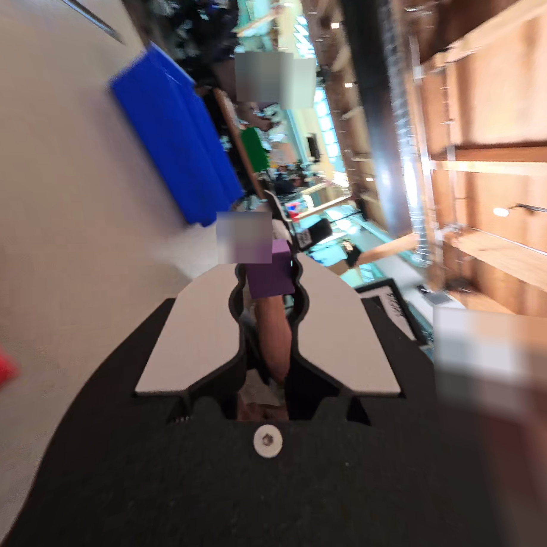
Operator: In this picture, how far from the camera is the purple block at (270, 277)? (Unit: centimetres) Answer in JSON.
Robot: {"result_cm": 13.0}
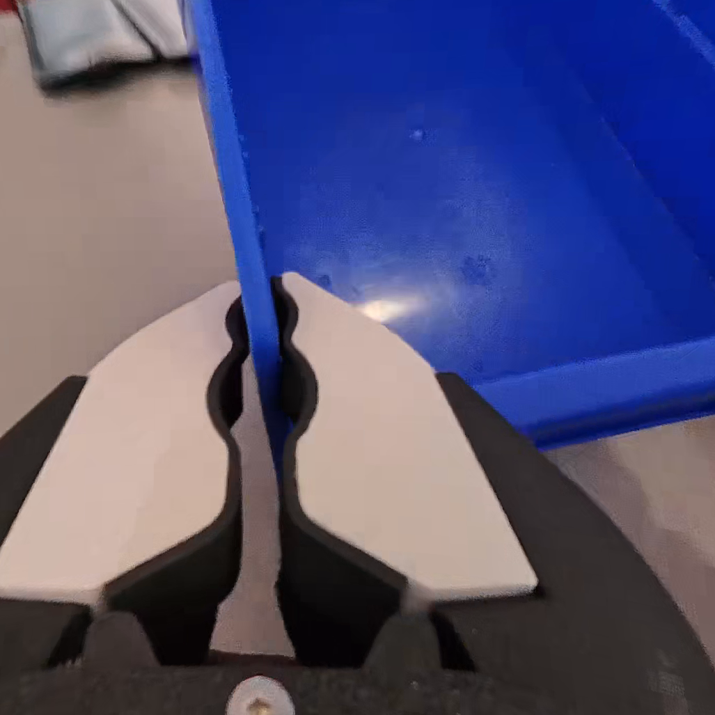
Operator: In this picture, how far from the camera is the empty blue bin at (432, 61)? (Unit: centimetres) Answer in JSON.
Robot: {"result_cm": 27.5}
